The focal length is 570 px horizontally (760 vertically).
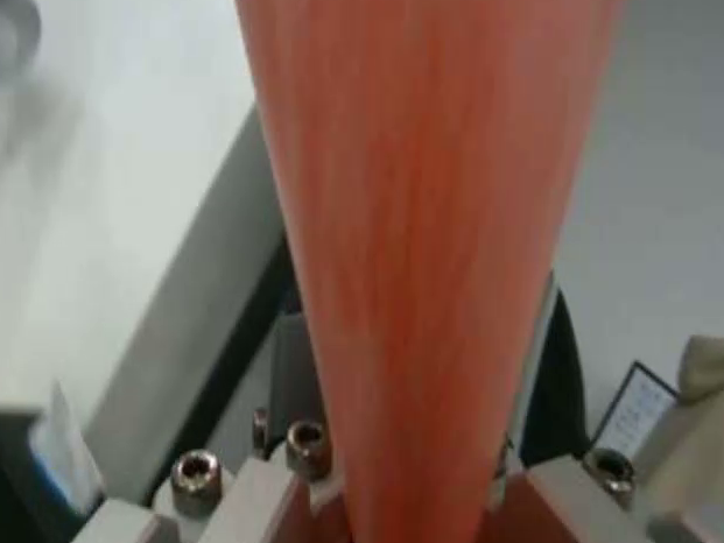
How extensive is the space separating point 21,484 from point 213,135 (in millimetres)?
423

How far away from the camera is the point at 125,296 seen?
80.1 cm

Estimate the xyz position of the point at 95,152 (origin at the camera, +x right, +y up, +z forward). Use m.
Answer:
(-0.416, 0.140, 0.849)

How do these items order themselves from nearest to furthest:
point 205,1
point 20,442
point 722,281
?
point 20,442 → point 205,1 → point 722,281

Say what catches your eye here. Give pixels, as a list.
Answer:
- red cup wall (433,182)

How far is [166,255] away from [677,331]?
7.387 feet

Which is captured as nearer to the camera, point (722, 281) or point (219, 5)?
point (219, 5)

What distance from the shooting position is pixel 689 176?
96.23 inches

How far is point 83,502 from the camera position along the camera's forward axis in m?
0.652

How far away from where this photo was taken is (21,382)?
82.5 cm

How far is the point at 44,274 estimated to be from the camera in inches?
33.13

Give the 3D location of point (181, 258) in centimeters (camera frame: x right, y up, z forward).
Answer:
(-26.9, 1.5, 81.9)

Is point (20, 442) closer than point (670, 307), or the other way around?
point (20, 442)

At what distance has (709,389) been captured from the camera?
3.187 ft

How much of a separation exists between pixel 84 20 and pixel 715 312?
7.928 ft

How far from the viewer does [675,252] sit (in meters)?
2.432

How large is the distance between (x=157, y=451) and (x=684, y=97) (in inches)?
94.13

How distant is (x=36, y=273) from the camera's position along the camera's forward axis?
2.775ft
